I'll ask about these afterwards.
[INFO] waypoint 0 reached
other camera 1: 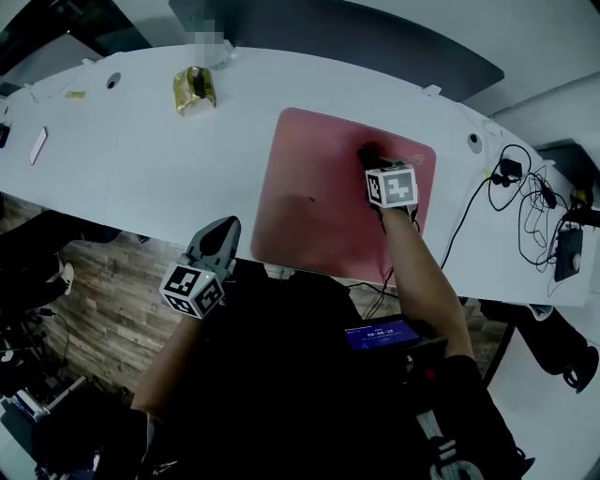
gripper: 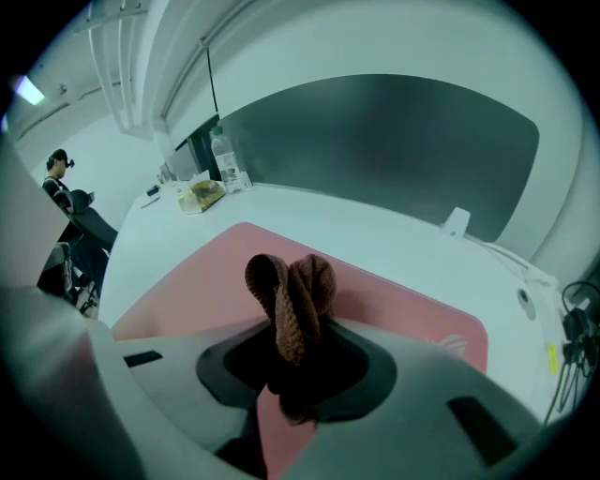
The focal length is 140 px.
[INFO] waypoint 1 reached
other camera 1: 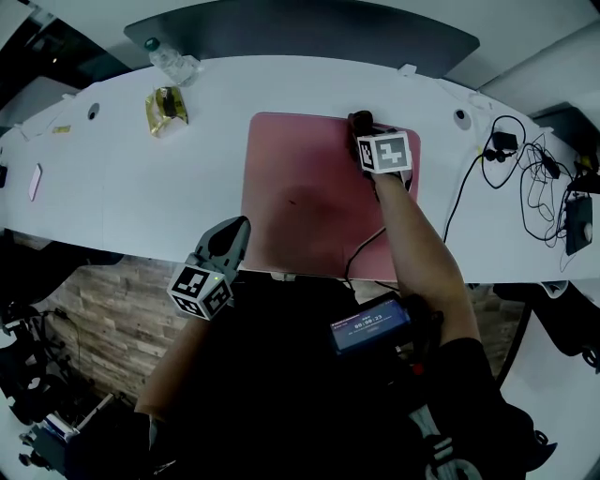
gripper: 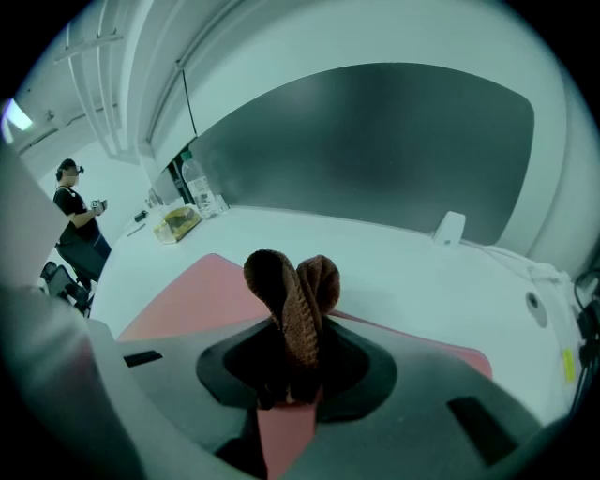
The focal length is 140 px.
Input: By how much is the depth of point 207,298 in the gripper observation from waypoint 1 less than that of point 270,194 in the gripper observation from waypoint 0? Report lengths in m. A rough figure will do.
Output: 0.22 metres.
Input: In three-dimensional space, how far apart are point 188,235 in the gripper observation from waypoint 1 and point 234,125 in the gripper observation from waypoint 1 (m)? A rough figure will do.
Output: 0.32 metres.
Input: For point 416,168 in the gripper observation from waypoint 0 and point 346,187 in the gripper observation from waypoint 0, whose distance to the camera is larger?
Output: Point 346,187 in the gripper observation from waypoint 0.
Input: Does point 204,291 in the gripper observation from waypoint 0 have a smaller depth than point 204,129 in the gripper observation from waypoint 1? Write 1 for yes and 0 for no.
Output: 1
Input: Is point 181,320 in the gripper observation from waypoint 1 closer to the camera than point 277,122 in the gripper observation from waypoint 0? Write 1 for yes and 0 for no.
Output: 1
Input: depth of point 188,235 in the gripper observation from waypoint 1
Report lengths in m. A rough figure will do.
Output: 0.35 metres.
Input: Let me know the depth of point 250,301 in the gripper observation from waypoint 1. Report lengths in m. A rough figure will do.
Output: 0.16 metres.
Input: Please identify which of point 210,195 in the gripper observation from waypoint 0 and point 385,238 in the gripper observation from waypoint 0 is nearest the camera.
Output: Point 385,238 in the gripper observation from waypoint 0.
